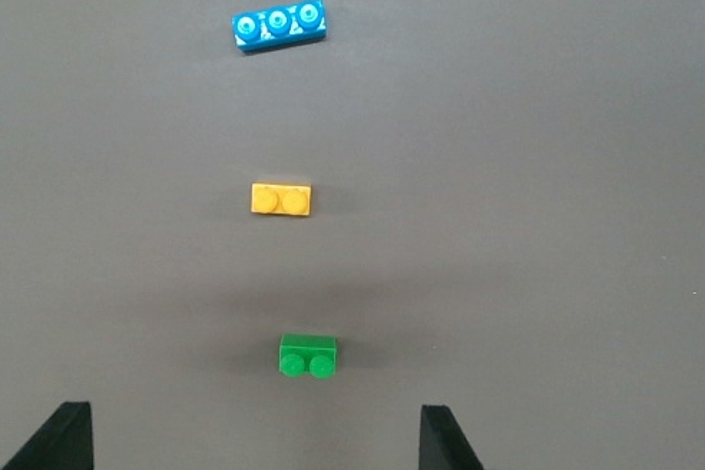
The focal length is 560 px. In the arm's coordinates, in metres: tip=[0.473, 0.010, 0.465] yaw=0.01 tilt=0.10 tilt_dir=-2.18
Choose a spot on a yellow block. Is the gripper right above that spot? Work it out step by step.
Yellow block: pixel (281, 199)
Where the gripper would land: (307, 197)
Offset right in the image ≈ -0.027 m
Offset up in the image ≈ -0.003 m
Image right, in the arm's axes = (cos(yaw), sin(yaw)) = (cos(0.01), sin(0.01)) = (1.000, 0.010)
Image up, in the arm's axes = (-sin(yaw), cos(yaw)) = (-0.010, 1.000)
Move = offset right × image right + offset up × image up = -0.027 × (1.000, 0.010) + (-0.003) × (-0.010, 1.000) = (-0.027, -0.003) m
Target = tip + move = (0.473, 0.010) + (-0.027, -0.003) = (0.446, 0.007) m
Distance to move = √((-0.027)² + (-0.003)²) = 0.027 m
Lined up (within 0.02 m)? 0.027 ≥ 0.02, so no
